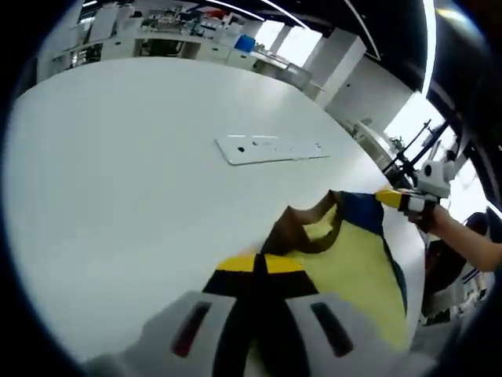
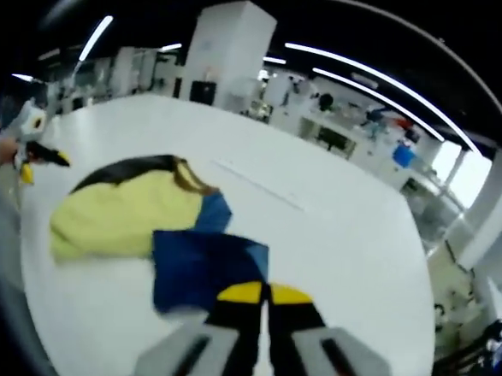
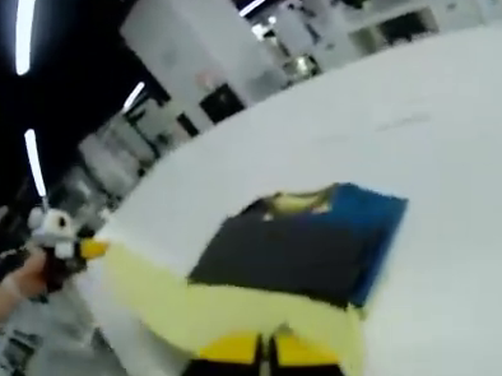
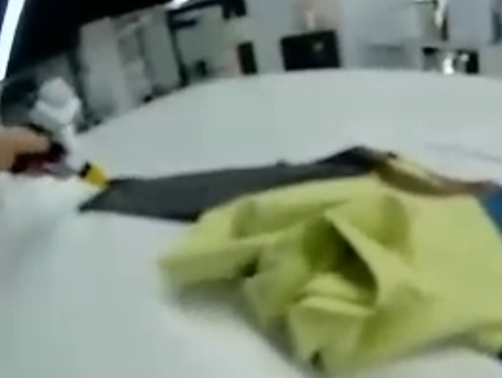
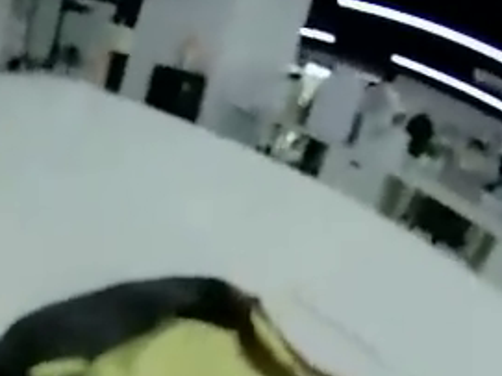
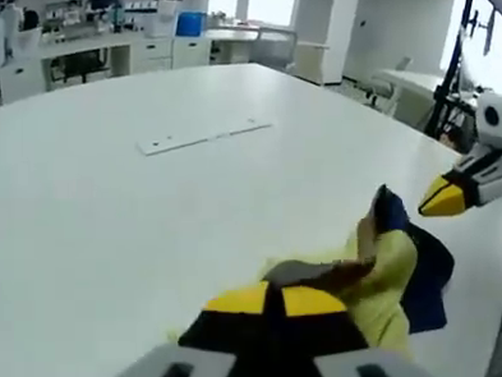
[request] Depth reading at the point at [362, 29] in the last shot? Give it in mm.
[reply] 4244 millimetres
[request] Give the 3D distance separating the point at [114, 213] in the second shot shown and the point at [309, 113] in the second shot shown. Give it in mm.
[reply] 2539 millimetres
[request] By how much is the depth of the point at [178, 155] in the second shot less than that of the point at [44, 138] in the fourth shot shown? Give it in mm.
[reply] 79 millimetres
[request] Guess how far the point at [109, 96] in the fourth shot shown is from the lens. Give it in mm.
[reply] 5894 millimetres
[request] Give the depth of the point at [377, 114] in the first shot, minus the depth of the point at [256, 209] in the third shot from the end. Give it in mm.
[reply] 3186 millimetres
